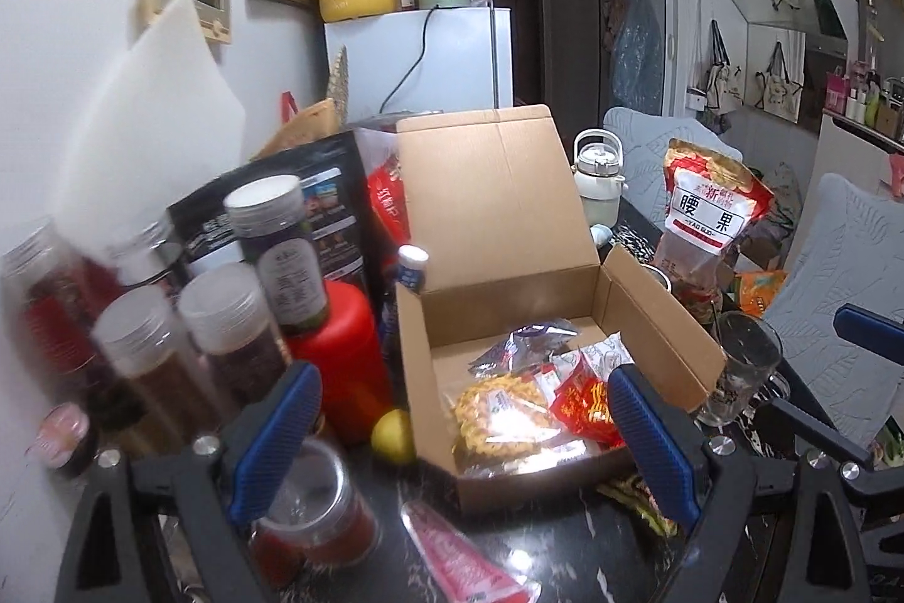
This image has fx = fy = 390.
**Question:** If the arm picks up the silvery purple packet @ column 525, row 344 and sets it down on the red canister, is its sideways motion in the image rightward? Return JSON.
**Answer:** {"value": "no"}

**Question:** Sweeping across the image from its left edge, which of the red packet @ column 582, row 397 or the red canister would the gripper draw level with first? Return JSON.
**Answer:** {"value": "the red canister"}

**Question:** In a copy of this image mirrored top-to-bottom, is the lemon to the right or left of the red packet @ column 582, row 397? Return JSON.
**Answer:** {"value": "left"}

